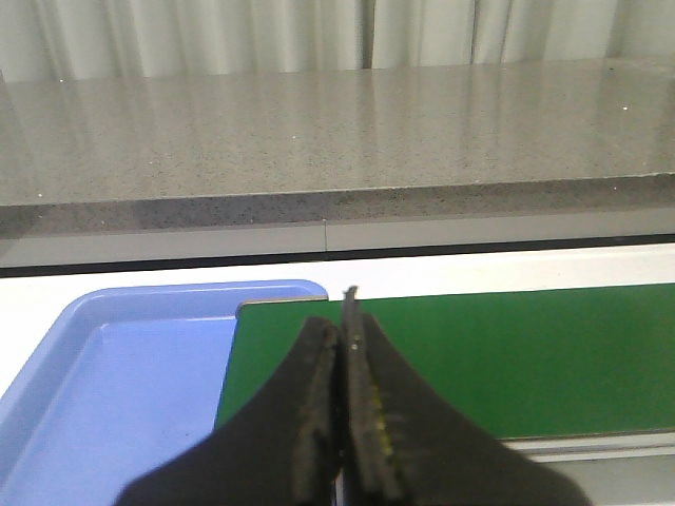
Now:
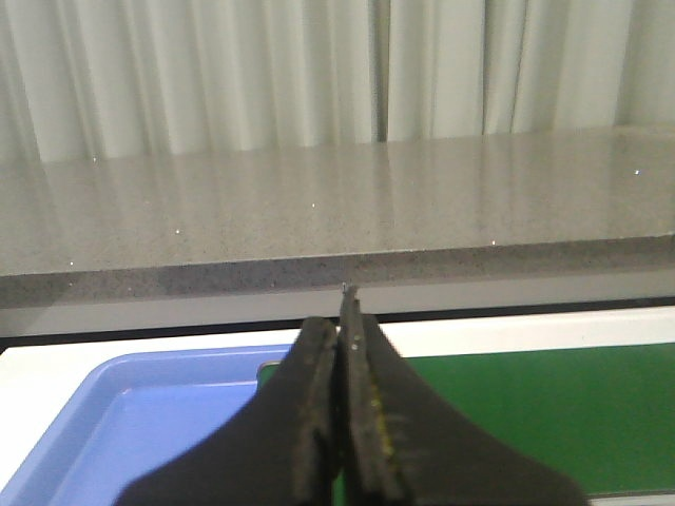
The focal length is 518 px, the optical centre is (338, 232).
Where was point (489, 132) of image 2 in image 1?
[478, 61]
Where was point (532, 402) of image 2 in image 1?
[506, 342]
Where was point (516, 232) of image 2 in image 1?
[500, 170]
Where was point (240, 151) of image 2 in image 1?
[217, 75]
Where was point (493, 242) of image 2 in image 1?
[476, 181]
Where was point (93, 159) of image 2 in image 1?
[60, 80]
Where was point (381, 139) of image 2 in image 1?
[365, 66]
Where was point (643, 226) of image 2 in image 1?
[627, 165]
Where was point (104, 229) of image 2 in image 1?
[74, 158]
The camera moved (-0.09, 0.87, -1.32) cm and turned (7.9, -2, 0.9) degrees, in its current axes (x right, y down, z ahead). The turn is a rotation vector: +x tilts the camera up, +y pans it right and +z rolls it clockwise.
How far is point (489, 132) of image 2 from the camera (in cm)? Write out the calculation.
Match in image 1: (478, 61)
Lens distortion: small
Without the rotation = (478, 61) rotated by (-7.9, 2, -0.9) degrees = (490, 134)
Parallax in y = 134 - 132 = 2 px, too small to triangulate
Estimated depth ≈ 110.3 cm
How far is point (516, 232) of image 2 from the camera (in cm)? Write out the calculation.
Match in image 1: (500, 170)
Lens distortion: small
Without the rotation = (500, 170) rotated by (-7.9, 2, -0.9) degrees = (518, 239)
Parallax in y = 239 - 232 = 7 px, too small to triangulate
Estimated depth ≈ 63.7 cm
